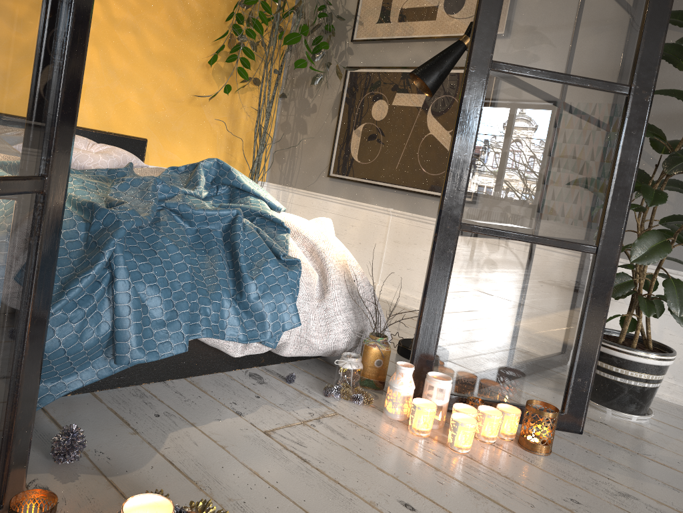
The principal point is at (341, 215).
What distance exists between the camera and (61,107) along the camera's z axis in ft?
3.33

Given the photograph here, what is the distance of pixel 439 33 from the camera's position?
148 inches

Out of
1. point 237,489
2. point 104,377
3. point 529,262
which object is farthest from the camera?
point 529,262

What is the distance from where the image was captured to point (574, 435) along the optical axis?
6.84 feet

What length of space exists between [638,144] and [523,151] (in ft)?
1.28

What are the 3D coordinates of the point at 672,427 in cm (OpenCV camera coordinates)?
(133, 85, 237)

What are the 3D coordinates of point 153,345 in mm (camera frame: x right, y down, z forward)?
(-535, 365, 1675)

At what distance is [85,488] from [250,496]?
0.36 metres

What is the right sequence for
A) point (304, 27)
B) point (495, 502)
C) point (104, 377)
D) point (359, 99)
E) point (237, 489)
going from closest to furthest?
point (237, 489), point (495, 502), point (104, 377), point (304, 27), point (359, 99)

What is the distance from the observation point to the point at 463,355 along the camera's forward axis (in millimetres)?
2065

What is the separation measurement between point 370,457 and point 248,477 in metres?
0.38

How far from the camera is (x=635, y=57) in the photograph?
78.5 inches

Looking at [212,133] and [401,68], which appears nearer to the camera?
[401,68]

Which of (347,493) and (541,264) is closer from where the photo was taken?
(347,493)

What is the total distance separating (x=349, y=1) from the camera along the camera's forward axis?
4347 millimetres

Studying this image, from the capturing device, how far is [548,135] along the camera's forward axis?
2.01 meters

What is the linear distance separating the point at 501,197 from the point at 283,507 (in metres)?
1.21

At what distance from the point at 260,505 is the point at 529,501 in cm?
73

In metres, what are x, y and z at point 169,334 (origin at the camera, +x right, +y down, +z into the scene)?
(-0.50, 0.34, 1.71)

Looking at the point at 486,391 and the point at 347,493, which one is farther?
the point at 486,391

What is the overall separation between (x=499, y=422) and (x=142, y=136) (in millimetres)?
3063

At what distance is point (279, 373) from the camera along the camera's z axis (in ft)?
7.20

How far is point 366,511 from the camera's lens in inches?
54.4
